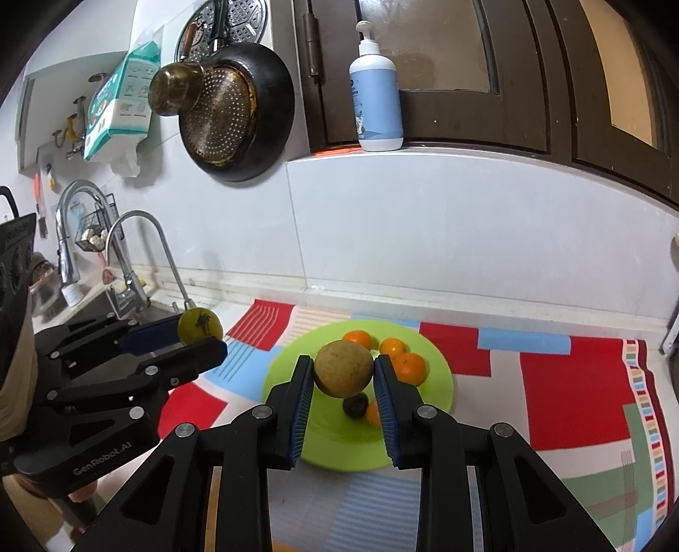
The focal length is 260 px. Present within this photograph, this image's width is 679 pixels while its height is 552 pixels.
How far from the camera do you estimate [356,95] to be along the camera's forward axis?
25.3cm

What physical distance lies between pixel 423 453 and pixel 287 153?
364mm

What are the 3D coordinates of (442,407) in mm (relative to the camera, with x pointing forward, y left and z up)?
(237, -102, -119)

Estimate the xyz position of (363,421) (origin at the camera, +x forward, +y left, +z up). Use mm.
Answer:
(251, -21, -136)

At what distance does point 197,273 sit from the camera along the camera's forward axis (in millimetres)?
517

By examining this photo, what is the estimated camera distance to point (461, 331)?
334 mm

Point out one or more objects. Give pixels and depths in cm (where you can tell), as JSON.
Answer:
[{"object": "patterned mat", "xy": [565, 391]}, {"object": "small dark fruit", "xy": [355, 406], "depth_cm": 24.3}, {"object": "tap", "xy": [127, 267], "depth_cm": 49.1}, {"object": "tomato", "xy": [200, 325], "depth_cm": 13.6}, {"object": "plate", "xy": [331, 446], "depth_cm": 22.3}, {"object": "brown round fruit", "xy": [344, 367], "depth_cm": 10.8}]

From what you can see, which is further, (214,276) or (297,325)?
(214,276)

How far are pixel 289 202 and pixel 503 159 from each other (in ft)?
0.953

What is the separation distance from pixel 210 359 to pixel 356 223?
0.865 feet

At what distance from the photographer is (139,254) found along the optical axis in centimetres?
60.0

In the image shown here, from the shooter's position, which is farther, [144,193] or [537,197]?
[144,193]

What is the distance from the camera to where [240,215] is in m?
0.397

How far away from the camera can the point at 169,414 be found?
0.837 ft

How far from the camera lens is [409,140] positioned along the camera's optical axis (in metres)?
0.312

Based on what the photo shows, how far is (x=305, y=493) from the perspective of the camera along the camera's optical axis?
0.188 meters

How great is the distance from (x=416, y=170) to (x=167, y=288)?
0.643 meters
